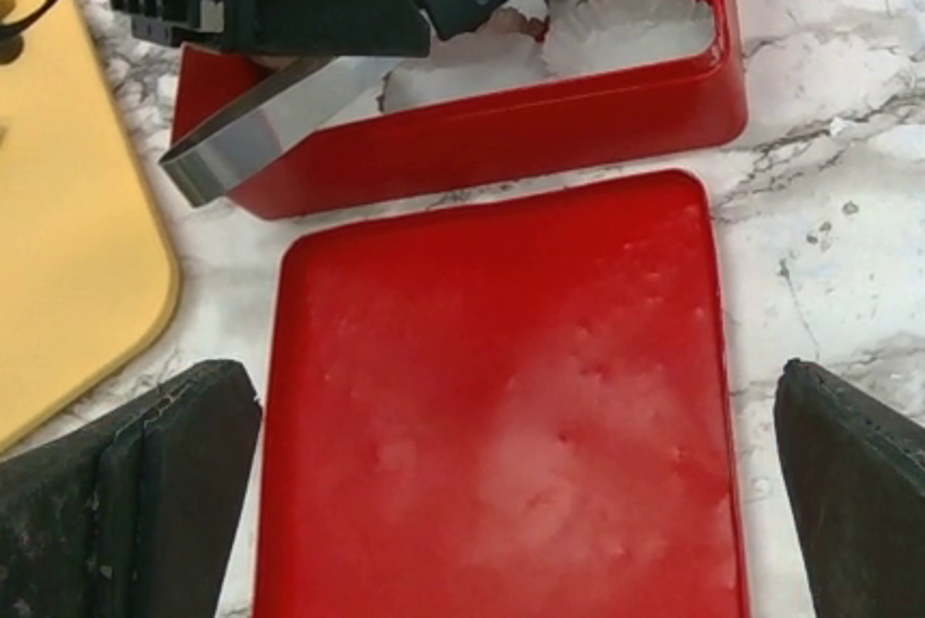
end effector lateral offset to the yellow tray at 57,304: Left 25 cm
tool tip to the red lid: 24 cm
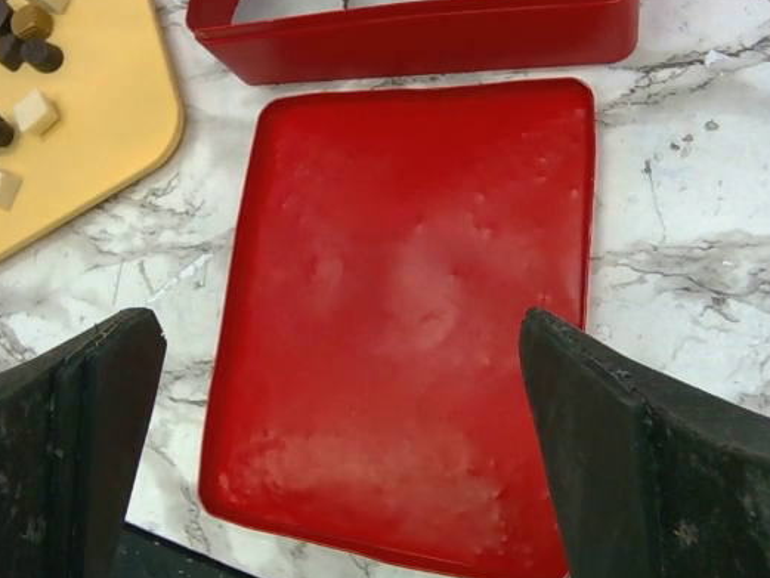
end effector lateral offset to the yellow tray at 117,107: Left 17 cm
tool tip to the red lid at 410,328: 20 cm
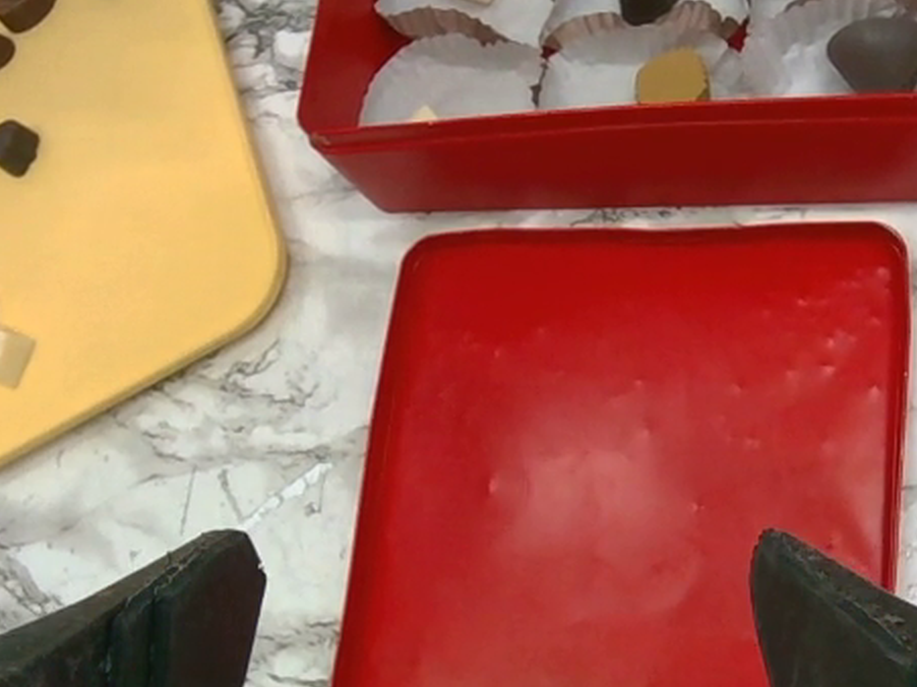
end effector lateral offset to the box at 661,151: Right 5 cm
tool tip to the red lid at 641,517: 18 cm
